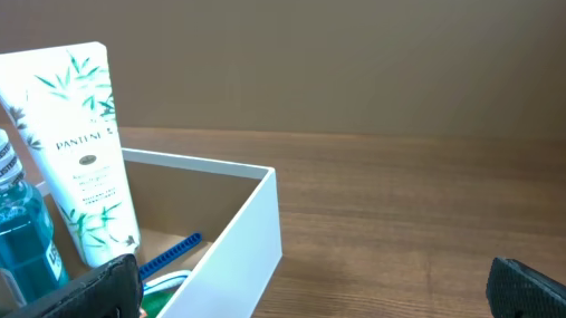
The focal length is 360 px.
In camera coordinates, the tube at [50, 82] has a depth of 25.9 cm.
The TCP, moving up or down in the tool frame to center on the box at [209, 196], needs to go 12.6 cm down.
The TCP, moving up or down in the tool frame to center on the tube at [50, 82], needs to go 0.2 cm up.
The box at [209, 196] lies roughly 28.3 cm from the fingertips.
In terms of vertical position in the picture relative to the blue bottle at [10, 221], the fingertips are further down.
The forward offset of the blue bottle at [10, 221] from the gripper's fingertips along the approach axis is 10.0 cm.
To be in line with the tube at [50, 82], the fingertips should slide 19.8 cm to the left.
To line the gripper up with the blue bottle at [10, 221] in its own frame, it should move 18.6 cm to the left and 6.1 cm down.
